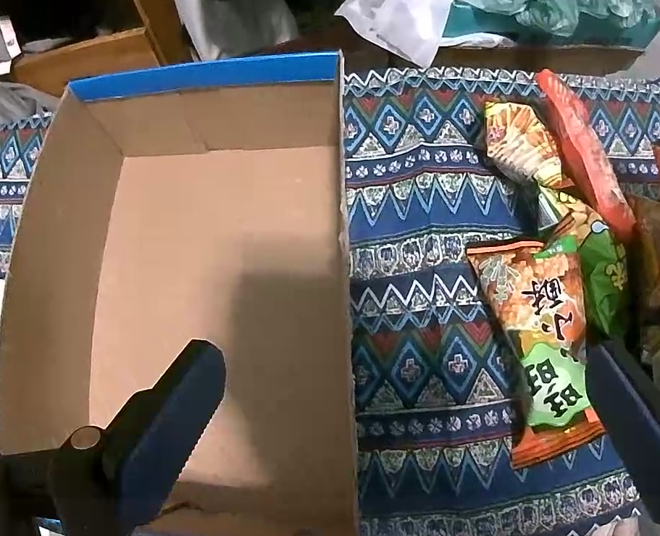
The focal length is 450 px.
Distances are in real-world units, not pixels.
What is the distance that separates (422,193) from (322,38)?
56.3cm

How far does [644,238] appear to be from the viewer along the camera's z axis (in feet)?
0.952

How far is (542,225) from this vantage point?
0.957ft

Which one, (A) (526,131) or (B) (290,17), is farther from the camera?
(B) (290,17)

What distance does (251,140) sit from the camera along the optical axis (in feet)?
1.199

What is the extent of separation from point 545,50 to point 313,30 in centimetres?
46.3

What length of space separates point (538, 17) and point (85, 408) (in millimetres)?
579

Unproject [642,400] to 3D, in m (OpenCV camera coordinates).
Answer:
(0.061, 0.029, 0.070)

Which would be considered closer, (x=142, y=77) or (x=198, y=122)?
(x=142, y=77)

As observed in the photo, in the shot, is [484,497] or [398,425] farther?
[398,425]

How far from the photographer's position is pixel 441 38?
0.456 metres

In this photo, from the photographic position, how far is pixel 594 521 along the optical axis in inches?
9.49

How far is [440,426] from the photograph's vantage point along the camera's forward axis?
286mm

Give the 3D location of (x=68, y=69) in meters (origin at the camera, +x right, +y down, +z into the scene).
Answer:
(-0.542, -0.366, 0.712)

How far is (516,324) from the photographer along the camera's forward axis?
264 mm

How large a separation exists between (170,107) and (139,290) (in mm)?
150

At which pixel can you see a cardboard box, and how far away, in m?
(43,199), 0.277 m

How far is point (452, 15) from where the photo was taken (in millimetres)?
428
